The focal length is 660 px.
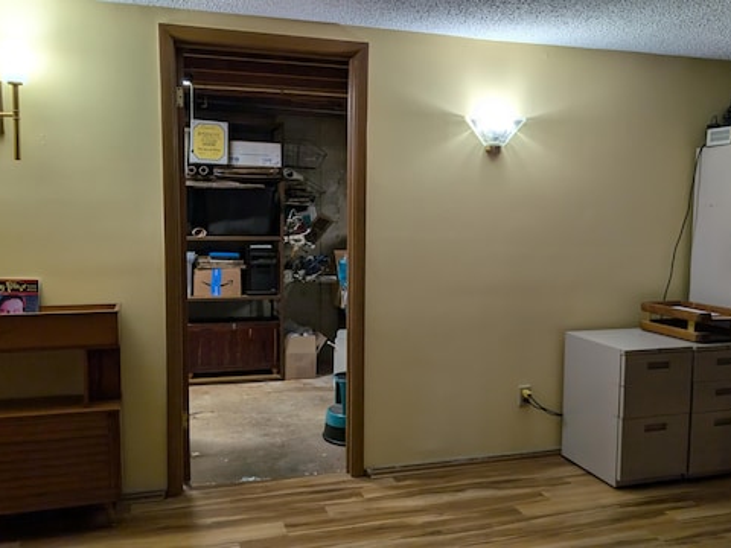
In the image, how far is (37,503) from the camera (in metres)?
2.67

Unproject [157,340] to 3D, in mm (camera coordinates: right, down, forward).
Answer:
(-947, 302, 3043)

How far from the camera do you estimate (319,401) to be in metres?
4.91

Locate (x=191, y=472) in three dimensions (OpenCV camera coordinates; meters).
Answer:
(-0.89, 1.01, 3.40)

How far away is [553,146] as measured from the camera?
3.47m

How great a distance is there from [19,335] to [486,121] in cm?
233

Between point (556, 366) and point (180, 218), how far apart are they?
2.11 meters

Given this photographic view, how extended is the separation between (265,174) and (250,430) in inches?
85.4

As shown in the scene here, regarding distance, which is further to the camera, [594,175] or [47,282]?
[594,175]

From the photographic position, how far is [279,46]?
306 centimetres

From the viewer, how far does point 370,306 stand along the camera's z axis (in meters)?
3.29

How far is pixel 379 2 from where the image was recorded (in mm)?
2748

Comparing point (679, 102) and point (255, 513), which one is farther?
point (679, 102)

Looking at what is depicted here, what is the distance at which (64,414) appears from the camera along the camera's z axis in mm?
2676

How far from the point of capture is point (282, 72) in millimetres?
4067

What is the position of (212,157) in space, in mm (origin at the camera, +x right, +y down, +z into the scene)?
(-1204, -919, 5241)

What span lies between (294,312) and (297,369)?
69 cm

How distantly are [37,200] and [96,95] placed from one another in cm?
52

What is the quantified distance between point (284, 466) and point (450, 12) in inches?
95.4

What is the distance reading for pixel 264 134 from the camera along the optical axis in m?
5.71
